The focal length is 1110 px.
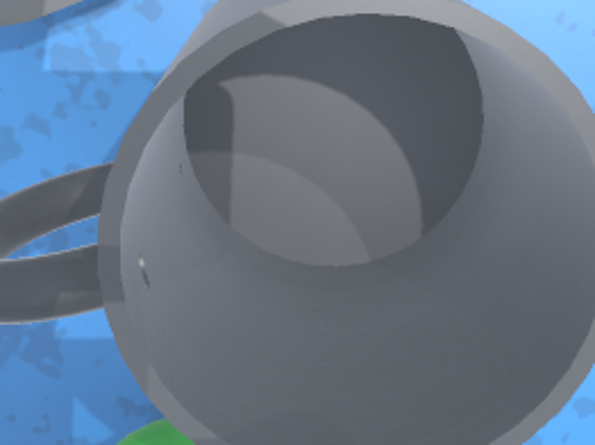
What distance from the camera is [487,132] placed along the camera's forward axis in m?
0.24

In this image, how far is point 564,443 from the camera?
0.27 metres

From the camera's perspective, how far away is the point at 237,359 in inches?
7.36

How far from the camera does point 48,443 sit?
272mm

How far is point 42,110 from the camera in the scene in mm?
249

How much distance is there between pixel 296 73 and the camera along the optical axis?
9.59 inches

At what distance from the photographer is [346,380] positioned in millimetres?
194

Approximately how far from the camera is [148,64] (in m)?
0.25
